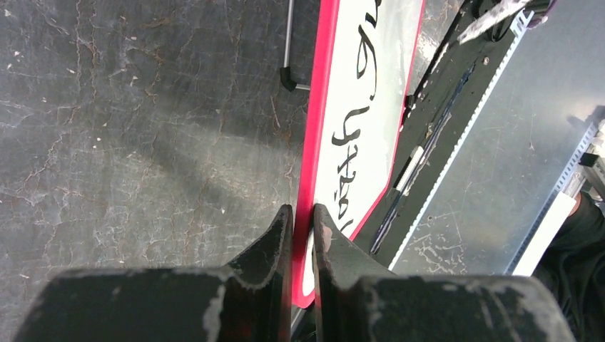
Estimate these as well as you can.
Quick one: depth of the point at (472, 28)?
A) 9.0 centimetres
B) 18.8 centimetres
B) 18.8 centimetres
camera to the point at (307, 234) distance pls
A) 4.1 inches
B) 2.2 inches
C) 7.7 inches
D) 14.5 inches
A) 4.1 inches
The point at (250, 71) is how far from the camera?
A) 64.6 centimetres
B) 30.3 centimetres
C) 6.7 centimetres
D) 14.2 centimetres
B) 30.3 centimetres
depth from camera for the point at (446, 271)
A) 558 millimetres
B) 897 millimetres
A) 558 millimetres
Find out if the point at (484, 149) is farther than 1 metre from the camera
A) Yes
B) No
B) No
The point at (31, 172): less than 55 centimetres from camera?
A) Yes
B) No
A) Yes
